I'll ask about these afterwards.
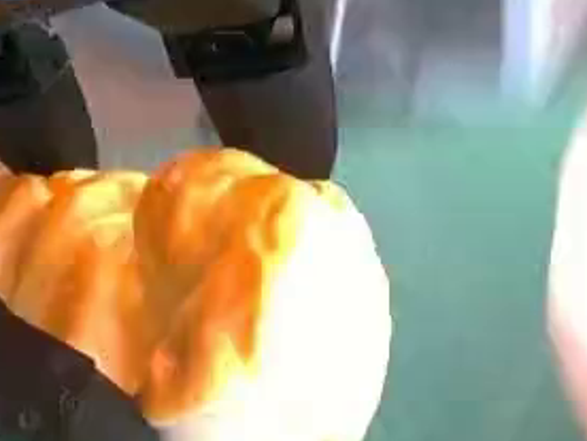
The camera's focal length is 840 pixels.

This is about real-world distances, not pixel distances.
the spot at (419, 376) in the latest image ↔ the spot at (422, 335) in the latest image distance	2.0 centimetres
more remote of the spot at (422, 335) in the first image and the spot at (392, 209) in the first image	The spot at (392, 209) in the first image
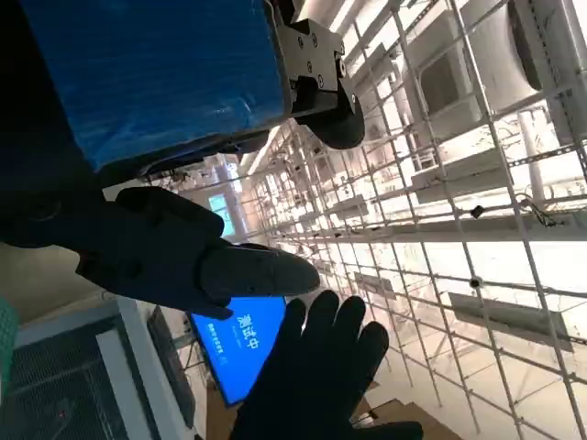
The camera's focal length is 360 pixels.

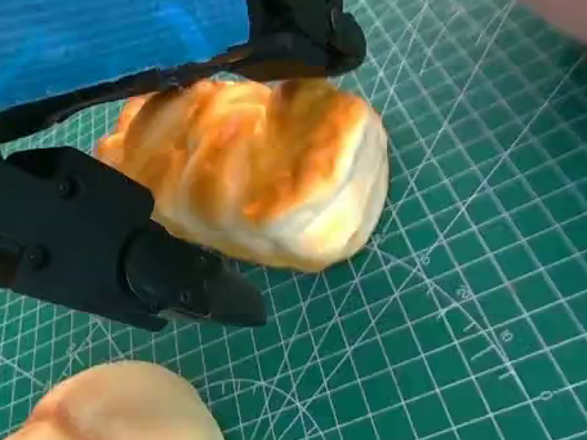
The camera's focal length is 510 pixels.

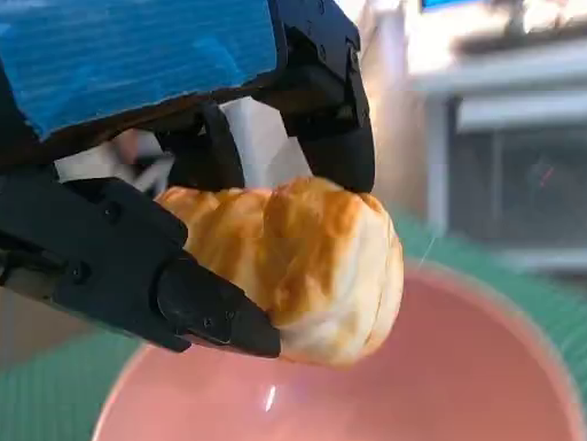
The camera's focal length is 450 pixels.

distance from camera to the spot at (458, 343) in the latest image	22.6 centimetres
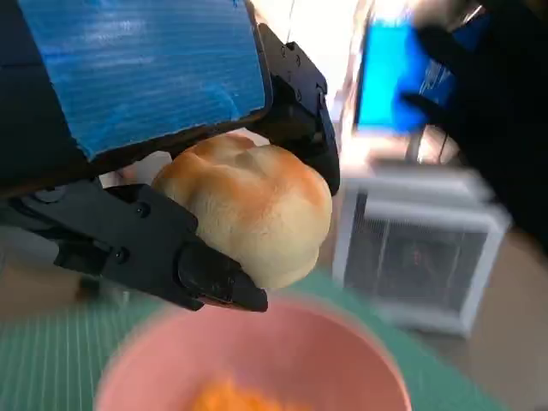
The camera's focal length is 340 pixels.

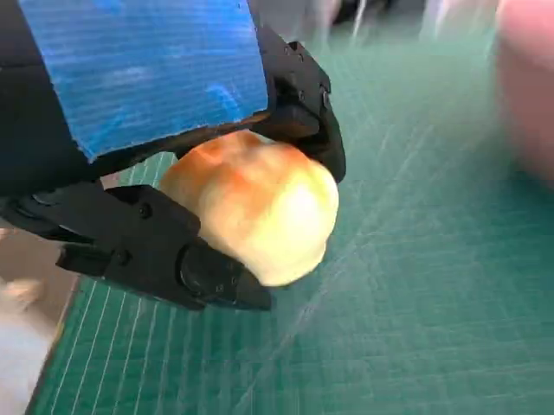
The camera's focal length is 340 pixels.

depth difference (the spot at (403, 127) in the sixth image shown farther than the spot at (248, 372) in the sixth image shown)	11.7 centimetres
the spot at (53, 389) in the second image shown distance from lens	103.0 centimetres
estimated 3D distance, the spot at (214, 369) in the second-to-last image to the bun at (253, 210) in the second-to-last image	21.5 centimetres
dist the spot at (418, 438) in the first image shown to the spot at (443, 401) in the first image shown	1.8 centimetres
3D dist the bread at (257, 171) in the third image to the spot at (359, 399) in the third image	7.1 centimetres
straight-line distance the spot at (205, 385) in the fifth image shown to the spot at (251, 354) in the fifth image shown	4.4 centimetres
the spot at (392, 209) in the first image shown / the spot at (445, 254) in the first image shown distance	4.0 centimetres
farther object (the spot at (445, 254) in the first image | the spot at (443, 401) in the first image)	The spot at (445, 254) in the first image
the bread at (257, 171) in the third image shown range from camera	14.4 centimetres
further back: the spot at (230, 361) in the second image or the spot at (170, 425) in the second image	The spot at (230, 361) in the second image
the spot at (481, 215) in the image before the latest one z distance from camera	95.3 centimetres
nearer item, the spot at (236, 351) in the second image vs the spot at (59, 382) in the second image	The spot at (59, 382) in the second image
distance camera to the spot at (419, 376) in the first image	30.7 centimetres
